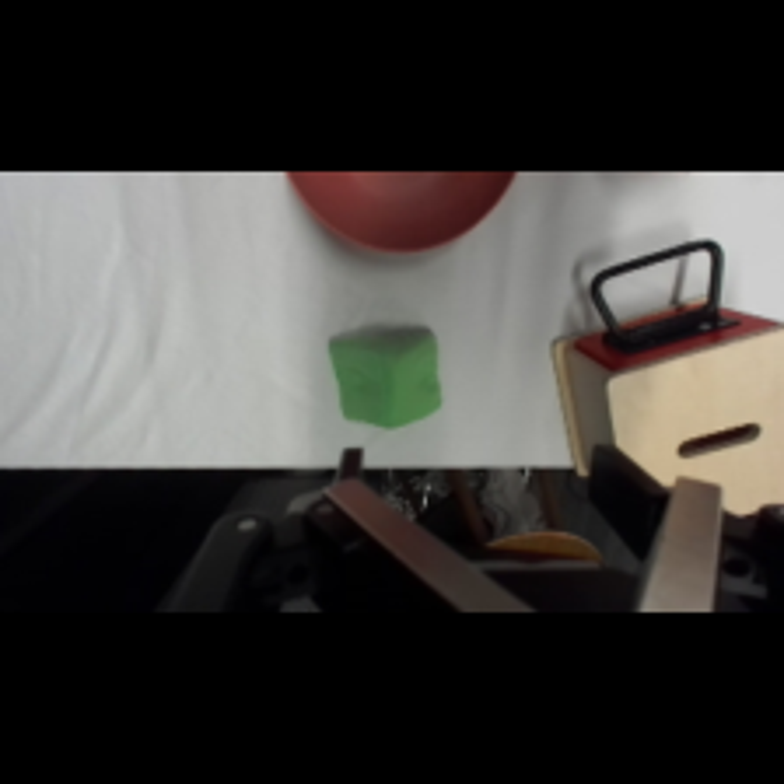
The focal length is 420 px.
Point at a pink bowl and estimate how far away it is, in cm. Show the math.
Location: (379, 211)
Opposite edges: (313, 211), (488, 211)
Size in the image = 488 - 313 = 175 px
Actual size: about 12.7 cm
Depth = focal length * actual size / size in the image = 420 * 12.7 / 175 = 30.5 cm
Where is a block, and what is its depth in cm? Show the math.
Location: (386, 379)
Opposite edges: (381, 329), (390, 430)
Size in the image = sqrt((390 - 381)^2 + (430 - 329)^2) = 101 px
Actual size: about 9.6 cm
Depth = focal length * actual size / size in the image = 420 * 9.6 / 101 = 39.9 cm
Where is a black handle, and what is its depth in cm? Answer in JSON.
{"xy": [698, 320], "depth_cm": 33.5}
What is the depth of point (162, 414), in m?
0.42
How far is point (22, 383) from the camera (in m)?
0.40
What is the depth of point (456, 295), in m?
0.39
